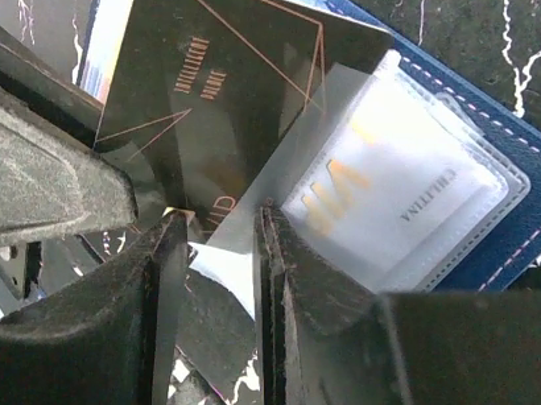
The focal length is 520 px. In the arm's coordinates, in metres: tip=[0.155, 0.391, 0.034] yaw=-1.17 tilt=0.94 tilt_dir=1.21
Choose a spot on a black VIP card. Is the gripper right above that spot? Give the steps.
Black VIP card: pixel (222, 62)
Spot straight below the gripper: (219, 217)
Offset right in the image ≈ 0.020 m
Offset up in the image ≈ 0.047 m
Image right, in the arm's axes = (cos(yaw), sin(yaw)) = (cos(-1.17), sin(-1.17)) = (0.390, -0.921)
Image up, in the arm's axes = (-sin(yaw), cos(yaw)) = (0.921, 0.390)
Move = offset right × image right + offset up × image up = 0.020 × (0.390, -0.921) + 0.047 × (0.921, 0.390) = (0.051, 0.000) m
New position = tip + move = (0.155, 0.391) + (0.051, 0.000) = (0.206, 0.391) m
Distance to move = √(0.051² + 0.000²) = 0.051 m
Lined up (within 0.02 m)? 0.051 ≥ 0.02, so no
